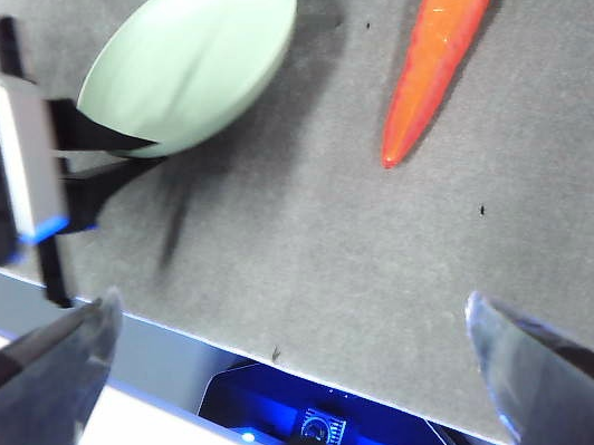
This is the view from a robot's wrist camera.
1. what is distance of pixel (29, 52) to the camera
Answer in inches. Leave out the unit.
19.7
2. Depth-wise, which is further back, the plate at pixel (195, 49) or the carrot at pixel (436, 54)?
plate
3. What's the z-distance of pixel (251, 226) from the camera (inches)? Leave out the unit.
14.4
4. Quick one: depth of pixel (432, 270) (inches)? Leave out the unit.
12.3
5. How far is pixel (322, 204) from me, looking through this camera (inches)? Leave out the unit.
13.8
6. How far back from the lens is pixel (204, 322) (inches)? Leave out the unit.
14.2
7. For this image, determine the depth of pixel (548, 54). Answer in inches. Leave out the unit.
12.6
